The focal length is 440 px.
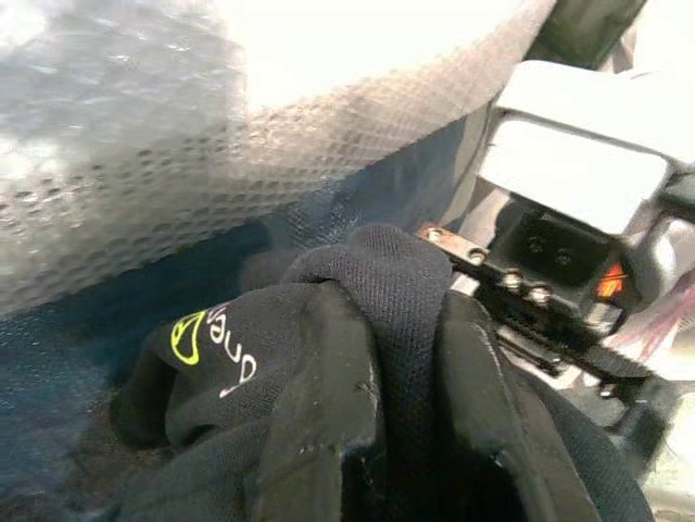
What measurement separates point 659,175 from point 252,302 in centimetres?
10.4

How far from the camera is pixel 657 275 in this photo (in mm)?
130

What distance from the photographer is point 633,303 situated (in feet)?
0.475

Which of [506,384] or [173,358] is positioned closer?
[506,384]

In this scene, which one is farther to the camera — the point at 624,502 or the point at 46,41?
the point at 46,41

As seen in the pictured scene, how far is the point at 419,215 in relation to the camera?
369 millimetres

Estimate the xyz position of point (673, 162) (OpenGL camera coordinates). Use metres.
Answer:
(0.063, 0.020, -0.086)

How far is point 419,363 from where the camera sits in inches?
2.81

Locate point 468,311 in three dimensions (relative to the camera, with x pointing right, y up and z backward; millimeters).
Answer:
(21, -9, -80)

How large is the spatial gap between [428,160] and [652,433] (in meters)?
0.229

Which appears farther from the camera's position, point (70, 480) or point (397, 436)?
point (70, 480)

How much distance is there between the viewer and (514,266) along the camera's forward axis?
0.136 metres

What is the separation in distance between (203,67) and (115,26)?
0.028 metres

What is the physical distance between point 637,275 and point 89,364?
0.242 meters

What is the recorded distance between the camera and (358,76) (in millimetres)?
183

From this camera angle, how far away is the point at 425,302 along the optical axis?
0.077m

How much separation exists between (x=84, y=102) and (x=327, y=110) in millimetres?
94

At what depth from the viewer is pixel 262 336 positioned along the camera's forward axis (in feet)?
0.387

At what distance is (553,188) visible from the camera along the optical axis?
0.097 m

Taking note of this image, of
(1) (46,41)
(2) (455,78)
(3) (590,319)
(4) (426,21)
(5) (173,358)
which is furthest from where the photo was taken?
(2) (455,78)

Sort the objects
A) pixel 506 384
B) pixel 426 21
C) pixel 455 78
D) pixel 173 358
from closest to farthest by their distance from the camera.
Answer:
pixel 506 384
pixel 173 358
pixel 426 21
pixel 455 78

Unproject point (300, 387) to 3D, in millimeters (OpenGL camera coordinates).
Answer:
(-7, -18, -65)

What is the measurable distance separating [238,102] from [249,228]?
7.8 centimetres
